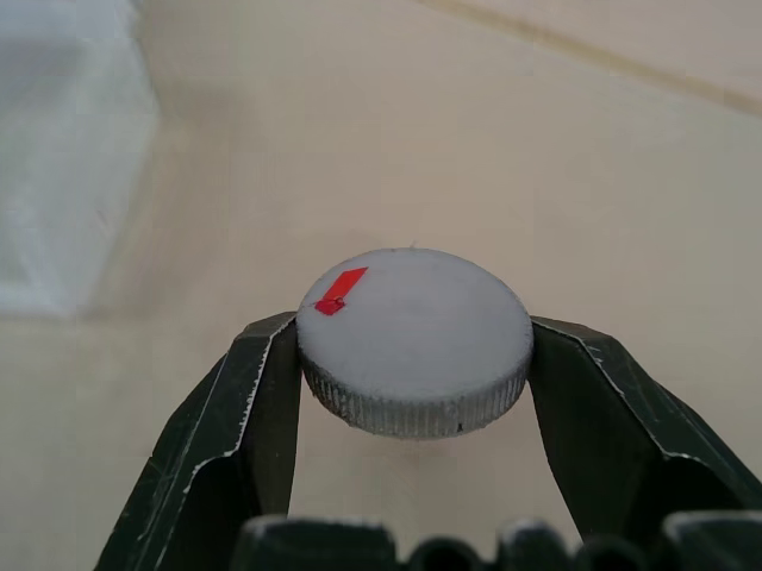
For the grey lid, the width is 4.3 centimeters.
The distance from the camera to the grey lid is 8.5 centimeters.
